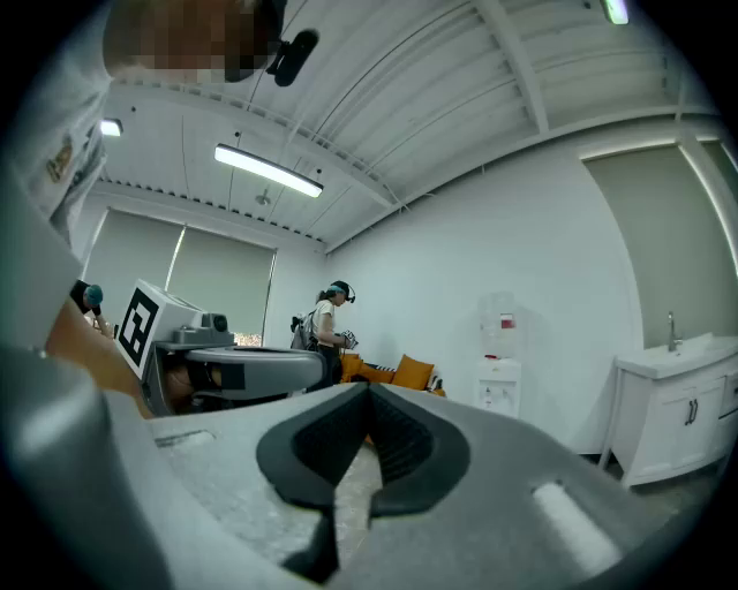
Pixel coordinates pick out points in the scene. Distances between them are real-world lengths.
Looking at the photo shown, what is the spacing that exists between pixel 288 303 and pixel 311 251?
1.206 meters

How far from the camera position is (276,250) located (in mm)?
3097

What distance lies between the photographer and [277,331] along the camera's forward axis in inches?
116.53

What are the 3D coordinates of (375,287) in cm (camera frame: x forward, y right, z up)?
(246.8, 7.2, 11.9)

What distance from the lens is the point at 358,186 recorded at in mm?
1894

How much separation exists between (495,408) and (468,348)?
22.75 inches

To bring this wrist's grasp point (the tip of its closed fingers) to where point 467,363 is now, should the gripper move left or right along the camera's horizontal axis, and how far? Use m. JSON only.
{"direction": "right", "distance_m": 0.867}

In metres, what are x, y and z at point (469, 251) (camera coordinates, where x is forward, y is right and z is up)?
(1.539, 0.973, 0.432)

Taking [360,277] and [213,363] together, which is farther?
[360,277]

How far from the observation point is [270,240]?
2.988 meters

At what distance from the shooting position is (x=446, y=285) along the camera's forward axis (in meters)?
1.675

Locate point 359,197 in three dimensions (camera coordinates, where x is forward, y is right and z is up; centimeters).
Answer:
(233.0, -16.1, 143.2)

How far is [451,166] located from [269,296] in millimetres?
3417

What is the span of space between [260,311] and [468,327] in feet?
10.560

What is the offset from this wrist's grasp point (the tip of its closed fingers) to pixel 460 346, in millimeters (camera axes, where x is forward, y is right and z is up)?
(1344, 831, -408)

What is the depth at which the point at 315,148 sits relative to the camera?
145.3 centimetres

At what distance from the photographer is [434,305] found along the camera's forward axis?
1738 millimetres

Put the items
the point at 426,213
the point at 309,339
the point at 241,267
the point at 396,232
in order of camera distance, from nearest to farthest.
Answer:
1. the point at 309,339
2. the point at 426,213
3. the point at 396,232
4. the point at 241,267

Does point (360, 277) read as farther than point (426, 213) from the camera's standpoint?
Yes

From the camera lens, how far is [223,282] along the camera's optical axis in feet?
8.066

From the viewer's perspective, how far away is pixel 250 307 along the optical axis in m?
2.746

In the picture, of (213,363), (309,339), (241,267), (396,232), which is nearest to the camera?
(213,363)

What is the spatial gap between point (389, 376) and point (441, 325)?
2.590ft

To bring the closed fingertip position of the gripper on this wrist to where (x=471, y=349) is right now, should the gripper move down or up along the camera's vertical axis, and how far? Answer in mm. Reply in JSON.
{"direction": "down", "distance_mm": 423}

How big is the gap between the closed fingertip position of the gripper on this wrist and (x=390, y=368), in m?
2.072

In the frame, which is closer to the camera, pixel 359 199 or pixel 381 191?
pixel 381 191

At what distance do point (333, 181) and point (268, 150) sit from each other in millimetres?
899
